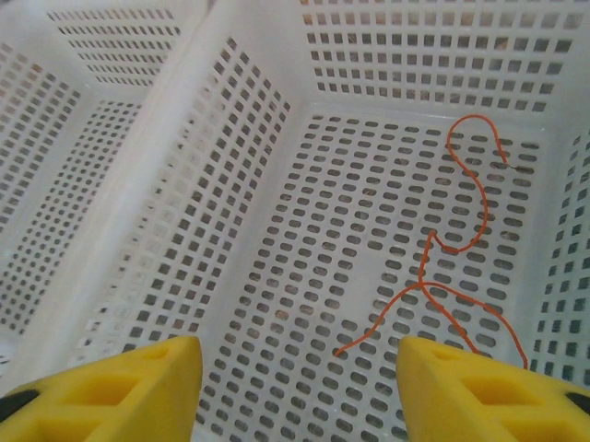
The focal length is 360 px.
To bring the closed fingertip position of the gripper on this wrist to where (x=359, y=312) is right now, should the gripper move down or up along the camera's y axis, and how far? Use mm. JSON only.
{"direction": "down", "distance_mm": 27}

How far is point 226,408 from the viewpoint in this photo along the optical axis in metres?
0.243

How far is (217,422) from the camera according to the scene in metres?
0.242

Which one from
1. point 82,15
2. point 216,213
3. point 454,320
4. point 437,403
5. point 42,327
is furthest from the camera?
point 82,15

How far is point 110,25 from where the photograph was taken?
321mm

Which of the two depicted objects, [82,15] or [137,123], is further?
[82,15]

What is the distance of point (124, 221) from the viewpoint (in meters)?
0.206

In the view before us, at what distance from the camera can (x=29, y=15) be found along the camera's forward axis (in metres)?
0.348

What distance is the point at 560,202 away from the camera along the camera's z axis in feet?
0.686

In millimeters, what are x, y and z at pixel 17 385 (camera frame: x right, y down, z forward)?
(-142, 85, 181)

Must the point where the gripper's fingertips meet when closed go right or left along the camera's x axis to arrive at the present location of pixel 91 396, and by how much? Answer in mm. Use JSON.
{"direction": "left", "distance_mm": 41}

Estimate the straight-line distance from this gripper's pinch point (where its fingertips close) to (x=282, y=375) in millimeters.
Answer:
165

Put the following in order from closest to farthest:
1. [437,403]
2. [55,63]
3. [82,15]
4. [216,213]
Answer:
1. [437,403]
2. [216,213]
3. [82,15]
4. [55,63]

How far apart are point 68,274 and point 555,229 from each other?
276mm

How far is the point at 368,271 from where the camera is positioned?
9.65 inches

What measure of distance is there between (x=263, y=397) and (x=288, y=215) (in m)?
0.129

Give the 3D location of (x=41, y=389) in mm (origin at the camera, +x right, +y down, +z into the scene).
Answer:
(-46, 31, 64)

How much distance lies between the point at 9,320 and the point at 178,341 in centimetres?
35.6

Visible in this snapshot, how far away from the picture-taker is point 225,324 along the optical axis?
264 millimetres

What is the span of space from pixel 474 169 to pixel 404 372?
197 millimetres

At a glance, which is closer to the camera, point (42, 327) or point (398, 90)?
point (42, 327)

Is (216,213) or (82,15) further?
(82,15)

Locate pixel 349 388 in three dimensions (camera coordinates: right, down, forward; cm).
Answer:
(3.2, 10.7, 22.5)

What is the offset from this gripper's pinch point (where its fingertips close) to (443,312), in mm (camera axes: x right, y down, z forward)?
(88, 22, 125)

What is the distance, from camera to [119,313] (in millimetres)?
211

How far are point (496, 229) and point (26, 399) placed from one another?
9.48 inches

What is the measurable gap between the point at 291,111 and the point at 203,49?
0.295ft
